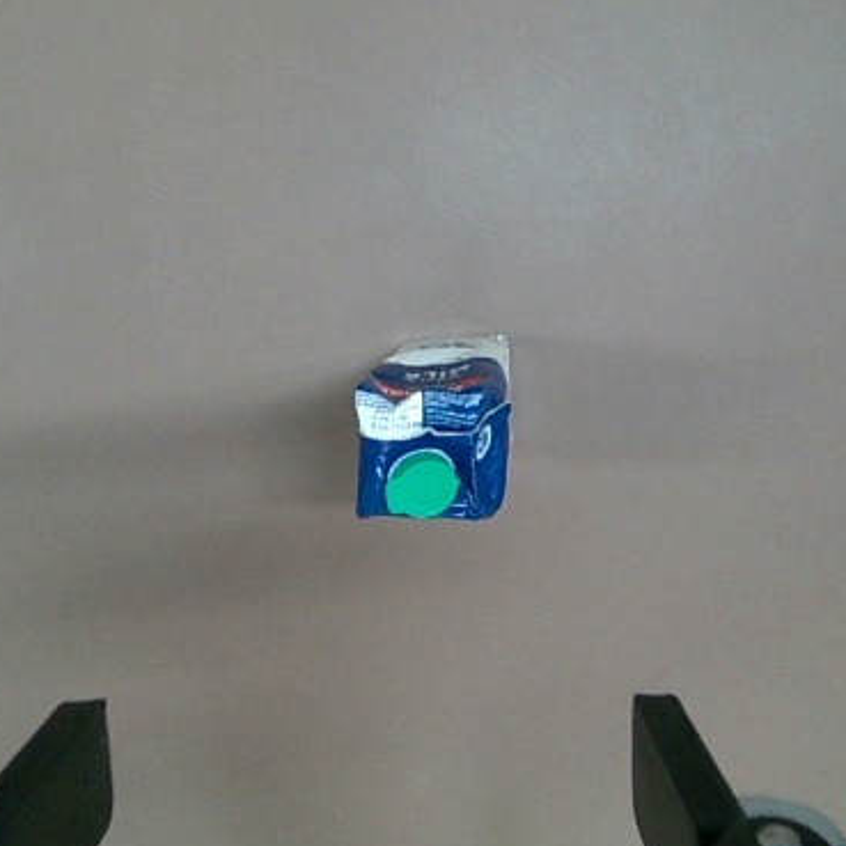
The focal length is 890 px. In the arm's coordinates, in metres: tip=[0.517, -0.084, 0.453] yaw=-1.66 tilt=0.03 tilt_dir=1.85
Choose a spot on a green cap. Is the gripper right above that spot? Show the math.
Green cap: at (420, 487)
Spot straight below the gripper: (417, 447)
Gap right in the image ~ 0.002 m
Gap up in the image ~ -0.019 m
Image right, in the arm's axes = (cos(yaw), sin(yaw)) = (cos(-1.66), sin(-1.66)) = (-0.089, -0.996)
Image up, in the arm's axes = (-sin(yaw), cos(yaw)) = (0.996, -0.089)
Move = gap right * image right + gap up * image up = 0.002 * (-0.089, -0.996) + (-0.019) * (0.996, -0.089) = (-0.019, 0.000) m
Goal = tip + move = (0.517, -0.084) + (-0.019, 0.000) = (0.498, -0.084) m
Length of the move = sqrt((-0.019)**2 + 0.000**2) = 0.019 m
Lined up (within 0.02 m)? 0.019 < 0.02, so yes
